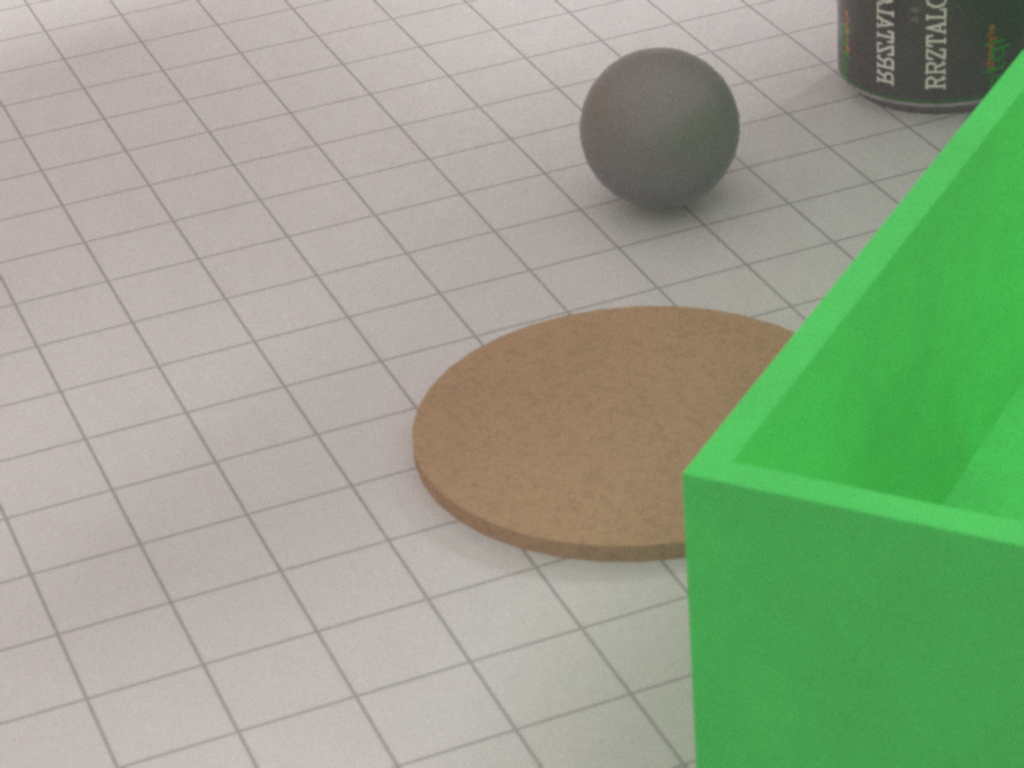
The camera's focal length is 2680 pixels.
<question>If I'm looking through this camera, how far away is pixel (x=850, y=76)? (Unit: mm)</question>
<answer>714 millimeters</answer>
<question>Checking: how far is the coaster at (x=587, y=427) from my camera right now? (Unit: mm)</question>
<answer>578 millimeters</answer>
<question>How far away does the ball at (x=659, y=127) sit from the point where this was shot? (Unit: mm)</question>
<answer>646 millimeters</answer>
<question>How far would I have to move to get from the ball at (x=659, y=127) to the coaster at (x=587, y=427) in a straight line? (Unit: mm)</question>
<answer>100 millimeters</answer>
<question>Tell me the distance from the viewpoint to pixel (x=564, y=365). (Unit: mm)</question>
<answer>601 millimeters</answer>
